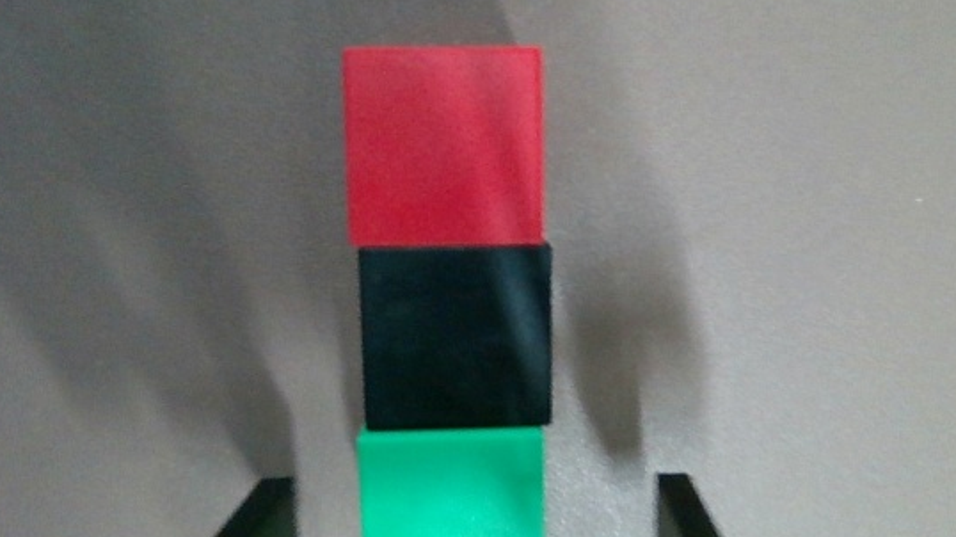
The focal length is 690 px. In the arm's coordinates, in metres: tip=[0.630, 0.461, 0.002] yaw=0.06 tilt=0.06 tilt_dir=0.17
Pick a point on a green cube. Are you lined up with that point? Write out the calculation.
Green cube: at (455, 520)
Where the gripper would land: (476, 493)
Error right in the picture ≈ -0.004 m
Error up in the picture ≈ 0.009 m (measured parallel to the ground, though from here the point appears below the landing spot)
Picture right, in the arm's axes = (cos(yaw), sin(yaw)) = (cos(0.06), sin(0.06)) = (0.998, 0.060)
Picture up, in the arm's axes = (-sin(yaw), cos(yaw)) = (-0.060, 0.998)
Move = error right × picture right + error up × picture up = -0.004 × (0.998, 0.060) + 0.009 × (-0.060, 0.998) = (-0.005, 0.009) m
Target = tip + move = (0.630, 0.461) + (-0.005, 0.009) = (0.625, 0.470) m
Length of the move = √((-0.005)² + 0.009²) = 0.010 m
Lined up (within 0.02 m)? 0.010 < 0.02, so yes
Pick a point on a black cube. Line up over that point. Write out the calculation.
Black cube: at (455, 338)
Where the gripper would land: (476, 493)
Error right in the picture ≈ -0.003 m
Error up in the picture ≈ 0.045 m
Picture right, in the arm's axes = (cos(yaw), sin(yaw)) = (cos(0.06), sin(0.06)) = (0.998, 0.060)
Picture up, in the arm's axes = (-sin(yaw), cos(yaw)) = (-0.060, 0.998)
Move = error right × picture right + error up × picture up = -0.003 × (0.998, 0.060) + 0.045 × (-0.060, 0.998) = (-0.006, 0.045) m
Target = tip + move = (0.630, 0.461) + (-0.006, 0.045) = (0.624, 0.506) m
Length of the move = √((-0.006)² + 0.045²) = 0.045 m
Lined up already (within 0.02 m)? 0.045 ≥ 0.02, so no
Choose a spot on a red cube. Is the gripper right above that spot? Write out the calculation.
Red cube: at (445, 144)
Where the gripper would land: (476, 493)
Error right in the picture ≈ -0.004 m
Error up in the picture ≈ 0.081 m
Picture right, in the arm's axes = (cos(yaw), sin(yaw)) = (cos(0.06), sin(0.06)) = (0.998, 0.060)
Picture up, in the arm's axes = (-sin(yaw), cos(yaw)) = (-0.060, 0.998)
Move = error right × picture right + error up × picture up = -0.004 × (0.998, 0.060) + 0.081 × (-0.060, 0.998) = (-0.009, 0.081) m
Target = tip + move = (0.630, 0.461) + (-0.009, 0.081) = (0.621, 0.542) m
Length of the move = √((-0.009)² + 0.081²) = 0.081 m
Lined up (within 0.02 m)? 0.081 ≥ 0.02, so no
